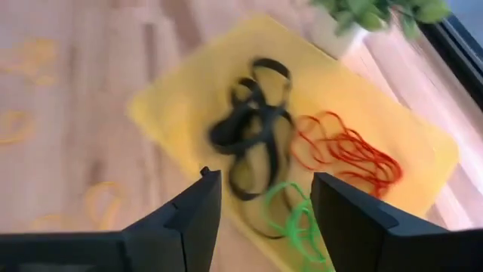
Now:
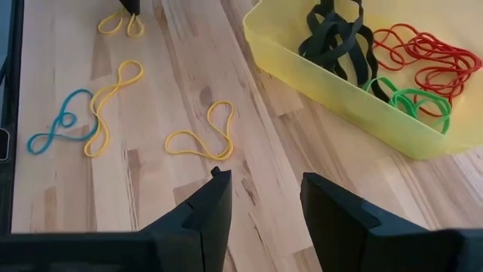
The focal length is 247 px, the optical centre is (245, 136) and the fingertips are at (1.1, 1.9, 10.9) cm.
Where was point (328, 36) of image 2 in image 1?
[243, 121]
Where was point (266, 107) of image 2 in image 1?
[158, 197]
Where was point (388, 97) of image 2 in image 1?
[292, 207]
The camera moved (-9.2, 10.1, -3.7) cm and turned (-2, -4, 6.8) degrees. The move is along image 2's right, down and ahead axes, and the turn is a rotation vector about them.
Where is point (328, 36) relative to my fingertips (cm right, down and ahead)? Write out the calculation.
Match in image 1: (243, 121)
Lens distortion: small
Without the rotation = (243, 121) rotated by (2, 4, -6.8) degrees = (258, 112)
Disparity in y = 112 - 36 = 76 px
Pixels from centre = 112 - 136 = -24 px
Depth = (focal length · move down - pixels from centre · move ahead) / disparity = (247 · 10.1 - (-24) · (-3.7)) / 76 = (2494.7 - 88.8) / 76 = 2405.9 / 76 = 31.7 cm
Right of the camera = (x - centre x) · depth / focal length = (328 - 245) · 31.7 / 247 = 10.7 cm
Down from the camera = (y - centre y) · depth / focal length = (36 - 136) · 31.7 / 247 = -12.8 cm
From the fingertips = (right, down, depth) - fingertips = (10.7, -12.8, 31.7) - (1.1, 1.9, 10.9) = (9.6, -14.7, 20.8) cm
Between the fingers? no
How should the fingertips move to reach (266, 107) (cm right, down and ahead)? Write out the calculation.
Match in image 1: (158, 197)
Lens distortion: small
Without the rotation = (158, 197) rotated by (2, 4, -6.8) degrees = (185, 195)
Disparity in y = 195 - 107 = 88 px
Pixels from centre = 195 - 136 = 59 px
Depth = (focal length · move down - pixels from centre · move ahead) / disparity = (247 · 10.1 - 59 · (-3.7)) / 88 = (2494.7 - (-218.3)) / 88 = 2713 / 88 = 30.8 cm
Right of the camera = (x - centre x) · depth / focal length = (266 - 245) · 30.8 / 247 = 2.6 cm
Down from the camera = (y - centre y) · depth / focal length = (107 - 136) · 30.8 / 247 = -3.6 cm
From the fingertips = (right, down, depth) - fingertips = (2.6, -3.6, 30.8) - (1.1, 1.9, 10.9) = (1.5, -5.5, 19.9) cm
Between the fingers? no
